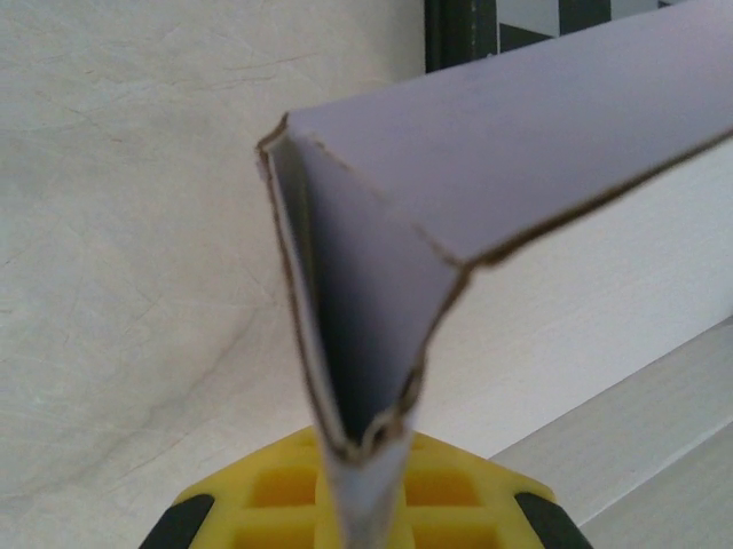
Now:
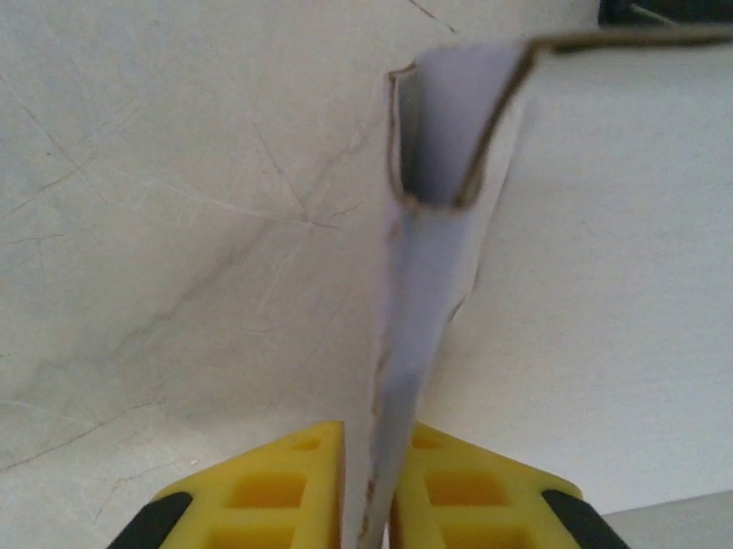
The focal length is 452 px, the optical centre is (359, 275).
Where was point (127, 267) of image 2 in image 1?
[186, 349]
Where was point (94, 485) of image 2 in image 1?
[188, 466]
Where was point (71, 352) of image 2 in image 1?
[165, 399]
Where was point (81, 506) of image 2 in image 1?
[183, 478]
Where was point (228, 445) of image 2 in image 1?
[254, 434]
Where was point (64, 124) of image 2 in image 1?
[143, 282]
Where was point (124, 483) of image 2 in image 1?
[203, 463]
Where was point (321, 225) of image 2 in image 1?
[284, 306]
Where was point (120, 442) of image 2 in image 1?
[198, 441]
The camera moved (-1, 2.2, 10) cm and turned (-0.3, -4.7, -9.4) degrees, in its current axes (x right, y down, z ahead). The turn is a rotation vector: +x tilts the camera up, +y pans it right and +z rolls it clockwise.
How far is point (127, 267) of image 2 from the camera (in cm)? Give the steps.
Match in image 1: (186, 349)
Lens distortion: small
With the camera's turn undone = (186, 349) rotated by (0.3, 4.7, 9.4) degrees = (218, 319)
Shift in x = 218 - 127 = 91 px
Pixels from centre = 218 - 359 = -141 px
Depth = (focal length * move right - pixels from centre * move ahead) / shift = (452 * (-1) - (-141) * 10) / 91 = (-452 - (-1410)) / 91 = 958 / 91 = 10.5 cm
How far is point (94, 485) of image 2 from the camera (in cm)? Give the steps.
Match in image 1: (188, 466)
Lens distortion: small
With the camera's turn undone = (188, 466) rotated by (0.3, 4.7, 9.4) degrees = (202, 431)
Shift in x = 202 - 94 = 108 px
Pixels from centre = 202 - 359 = -157 px
Depth = (focal length * move right - pixels from centre * move ahead) / shift = (452 * (-1) - (-157) * 10) / 108 = (-452 - (-1570)) / 108 = 1118 / 108 = 10.4 cm
